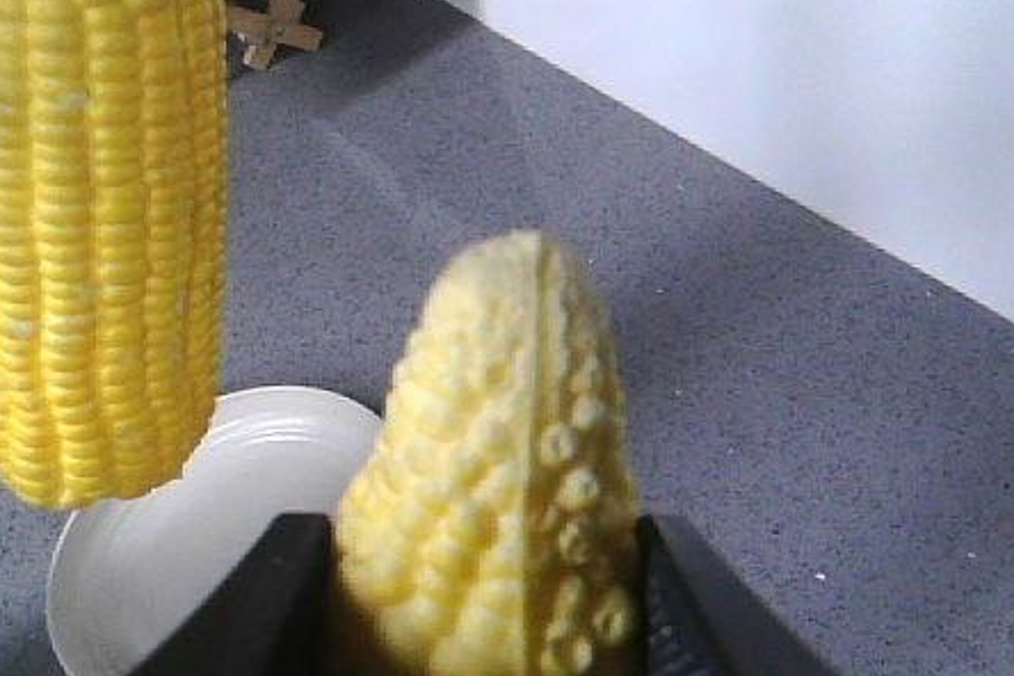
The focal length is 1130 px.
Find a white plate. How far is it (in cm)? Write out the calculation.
Location: (138, 562)
Edges: (51, 632), (345, 400)
Apparent span = √((345 - 51)² + (632 - 400)²) = 375 px
Physical span ≈ 18.8 cm
Depth = focal length × physical span / apparent span = 1130 × 18.8 / 375 = 56.7 cm
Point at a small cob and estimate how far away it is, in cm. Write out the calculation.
Location: (483, 615)
Edges: (339, 566), (636, 566)
Apparent span = 636 - 339 = 297 px
Physical span ≈ 2.8 cm
Depth = focal length × physical span / apparent span = 1130 × 2.8 / 297 = 10.7 cm
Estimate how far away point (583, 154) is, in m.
0.779
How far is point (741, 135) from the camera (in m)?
0.717
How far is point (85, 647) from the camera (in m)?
0.561
